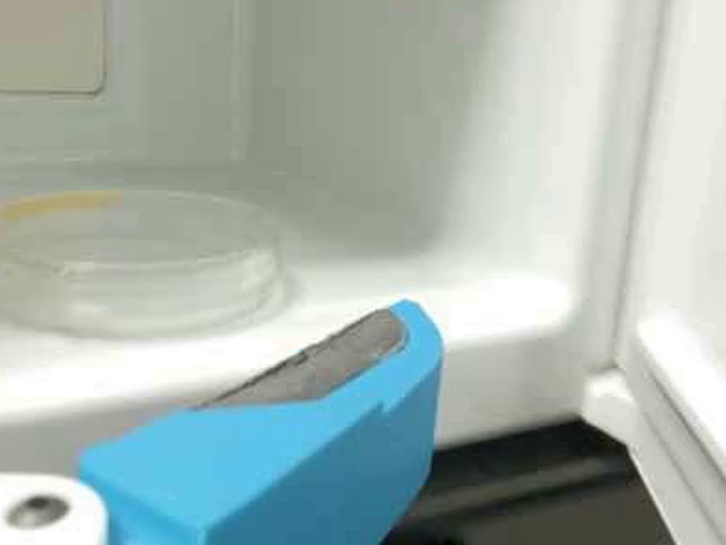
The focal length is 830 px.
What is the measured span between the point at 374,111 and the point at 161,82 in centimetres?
15.1

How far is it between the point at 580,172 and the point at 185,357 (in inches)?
5.21

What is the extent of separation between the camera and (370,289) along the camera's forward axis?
0.293m

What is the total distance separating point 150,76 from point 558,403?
298 mm

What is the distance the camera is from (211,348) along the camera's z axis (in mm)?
233

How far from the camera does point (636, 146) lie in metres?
0.259

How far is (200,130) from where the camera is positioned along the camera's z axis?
0.479 m

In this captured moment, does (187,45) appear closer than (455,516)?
No

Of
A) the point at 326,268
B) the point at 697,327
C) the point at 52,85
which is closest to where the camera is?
the point at 697,327

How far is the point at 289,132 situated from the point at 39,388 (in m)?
0.271

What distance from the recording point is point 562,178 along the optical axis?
10.59 inches

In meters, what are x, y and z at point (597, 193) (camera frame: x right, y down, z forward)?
(0.072, -0.025, 0.261)

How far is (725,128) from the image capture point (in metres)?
0.230

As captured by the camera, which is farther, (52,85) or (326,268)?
(52,85)

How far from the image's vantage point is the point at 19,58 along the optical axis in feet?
1.354

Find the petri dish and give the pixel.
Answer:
(126,265)

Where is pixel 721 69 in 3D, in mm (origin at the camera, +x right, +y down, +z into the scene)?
(97, -56, 233)

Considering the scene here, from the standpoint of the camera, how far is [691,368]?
228mm
